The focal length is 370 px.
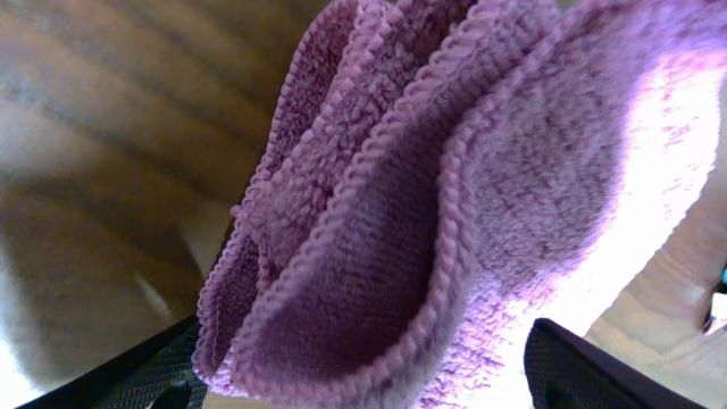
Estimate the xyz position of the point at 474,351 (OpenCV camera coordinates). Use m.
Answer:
(0.033, 0.044, 0.112)

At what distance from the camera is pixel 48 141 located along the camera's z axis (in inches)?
2.74

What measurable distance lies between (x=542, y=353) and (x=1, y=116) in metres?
0.120

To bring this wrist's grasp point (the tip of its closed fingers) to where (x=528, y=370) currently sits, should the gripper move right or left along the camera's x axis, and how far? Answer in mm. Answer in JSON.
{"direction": "right", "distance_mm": 43}

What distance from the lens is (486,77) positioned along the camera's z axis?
0.068m

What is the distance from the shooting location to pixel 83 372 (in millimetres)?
86

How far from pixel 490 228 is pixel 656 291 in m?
0.278

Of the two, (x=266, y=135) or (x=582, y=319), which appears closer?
(x=266, y=135)

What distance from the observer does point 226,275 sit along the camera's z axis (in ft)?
0.255

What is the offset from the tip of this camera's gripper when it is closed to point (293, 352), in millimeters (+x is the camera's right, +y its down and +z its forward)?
(-14, -4, -21)

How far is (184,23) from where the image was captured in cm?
7.5

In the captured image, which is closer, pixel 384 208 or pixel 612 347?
pixel 384 208

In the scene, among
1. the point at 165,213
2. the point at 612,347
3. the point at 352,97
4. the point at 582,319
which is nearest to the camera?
the point at 352,97

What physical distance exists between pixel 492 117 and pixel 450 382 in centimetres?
8.4

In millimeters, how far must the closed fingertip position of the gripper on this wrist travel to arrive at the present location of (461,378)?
43

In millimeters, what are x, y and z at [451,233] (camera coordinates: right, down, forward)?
(17, 5, 72)

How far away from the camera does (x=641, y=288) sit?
26.2 centimetres

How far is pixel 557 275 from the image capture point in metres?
0.113

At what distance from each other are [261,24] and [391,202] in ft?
0.163

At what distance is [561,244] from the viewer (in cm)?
10.6

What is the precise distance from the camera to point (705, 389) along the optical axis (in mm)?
527

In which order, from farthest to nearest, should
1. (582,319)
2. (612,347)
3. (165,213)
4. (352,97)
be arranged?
(612,347)
(582,319)
(165,213)
(352,97)

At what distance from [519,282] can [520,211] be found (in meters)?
0.025

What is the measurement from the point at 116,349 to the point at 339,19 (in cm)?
9.2

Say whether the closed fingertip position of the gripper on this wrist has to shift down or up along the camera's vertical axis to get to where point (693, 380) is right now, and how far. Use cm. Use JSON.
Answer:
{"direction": "down", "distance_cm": 18.8}

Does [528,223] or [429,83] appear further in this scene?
[528,223]

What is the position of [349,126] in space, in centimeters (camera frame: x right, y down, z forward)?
(-0.3, -1.4, 6.5)
